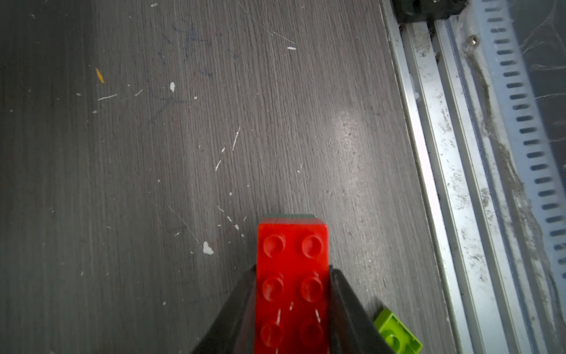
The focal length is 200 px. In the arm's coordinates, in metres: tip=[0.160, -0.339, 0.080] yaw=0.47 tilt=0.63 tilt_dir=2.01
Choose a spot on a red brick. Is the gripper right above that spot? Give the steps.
Red brick: at (291, 245)
Spot straight below the gripper: (288, 282)
Error right in the image ~ 0.000 m
Error up in the image ~ 0.020 m
Image right, in the arm's axes = (cos(yaw), sin(yaw)) = (cos(0.47), sin(0.47)) = (0.892, 0.453)
Image up, in the arm's axes = (-sin(yaw), cos(yaw)) = (-0.453, 0.892)
Move = error right * image right + error up * image up = 0.000 * (0.892, 0.453) + 0.020 * (-0.453, 0.892) = (-0.009, 0.018) m
Target = tip + move = (0.160, -0.339) + (-0.009, 0.018) = (0.151, -0.321) m
Length of the move = sqrt((-0.009)**2 + 0.018**2) = 0.02012 m
Lined up (within 0.02 m)? 0.02012 >= 0.02, so no
